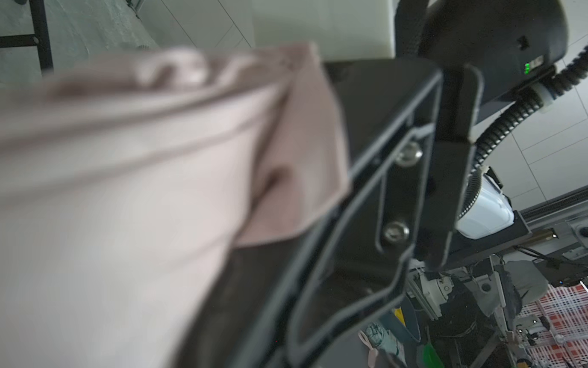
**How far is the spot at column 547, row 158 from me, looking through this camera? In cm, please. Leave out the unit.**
68.3

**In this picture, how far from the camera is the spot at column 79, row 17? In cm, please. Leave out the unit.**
56.1

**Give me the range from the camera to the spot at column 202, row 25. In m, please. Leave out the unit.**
0.745

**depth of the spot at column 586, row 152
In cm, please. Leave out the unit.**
66.0

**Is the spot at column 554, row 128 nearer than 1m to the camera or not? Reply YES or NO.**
YES.

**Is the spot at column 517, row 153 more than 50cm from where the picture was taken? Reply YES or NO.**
YES.

